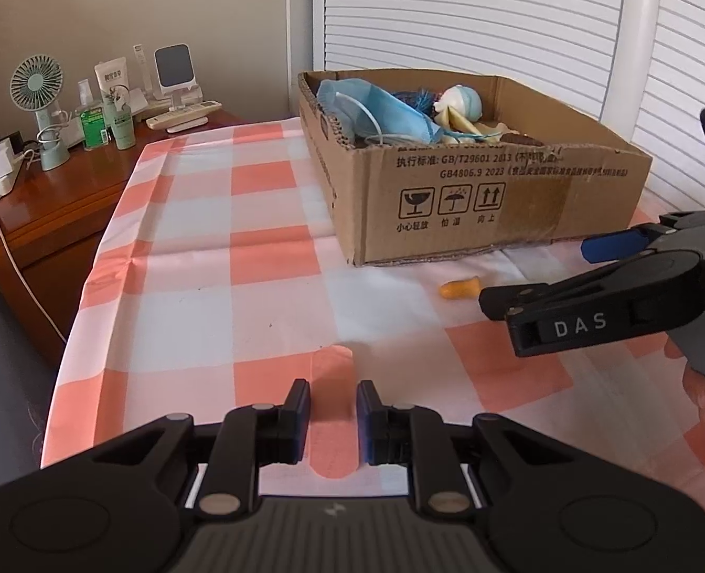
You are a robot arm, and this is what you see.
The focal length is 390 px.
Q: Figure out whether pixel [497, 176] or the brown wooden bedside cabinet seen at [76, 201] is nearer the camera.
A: Closer: pixel [497, 176]
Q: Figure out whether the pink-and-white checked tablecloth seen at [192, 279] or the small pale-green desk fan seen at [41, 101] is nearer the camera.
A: Closer: the pink-and-white checked tablecloth
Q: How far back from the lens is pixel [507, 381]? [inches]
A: Roughly 7.1 inches from the viewpoint.
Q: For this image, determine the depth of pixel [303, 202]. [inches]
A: It's 11.6 inches away.
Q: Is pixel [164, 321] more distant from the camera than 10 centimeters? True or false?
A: true
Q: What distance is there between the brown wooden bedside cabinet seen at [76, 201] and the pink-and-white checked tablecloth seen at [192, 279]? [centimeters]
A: My estimate is 34.9 centimeters.
